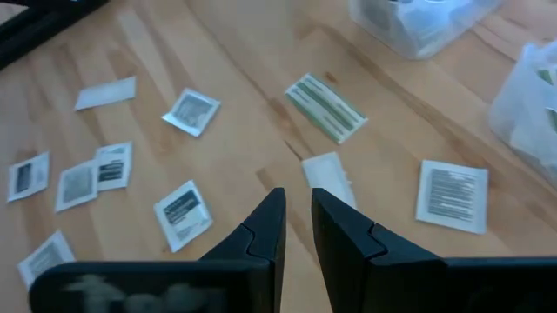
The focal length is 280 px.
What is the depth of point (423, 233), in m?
0.235
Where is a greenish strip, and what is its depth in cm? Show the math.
Position in the image: (325, 105)
Edge pixels: (313, 120), (336, 94)
Span in pixels = sqrt((336 - 313)^2 + (120 - 94)^2) = 35 px
Real span: about 3.8 cm
Depth = focal length * real span / span in pixels = 280 * 3.8 / 35 = 30.4 cm
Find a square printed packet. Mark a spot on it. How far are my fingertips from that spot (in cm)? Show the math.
Where the fingertips would meet: at (304, 202), depth: about 10.9 cm
Square printed packet: at (452, 196), depth: about 23.9 cm
Ahead = object depth - fingertip depth = 23.9 - 10.9 = 13.0 cm
Right of the fingertips: about 14.0 cm
Down from the fingertips: about 1.7 cm
Distance = sqrt(ahead^2 + right^2 + down^2) = sqrt(13.0^2 + 14.0^2 + 1.7^2) = 19.2 cm
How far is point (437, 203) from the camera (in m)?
0.240
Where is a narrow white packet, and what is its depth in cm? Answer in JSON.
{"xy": [330, 177], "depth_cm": 27.0}
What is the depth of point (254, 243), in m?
0.065
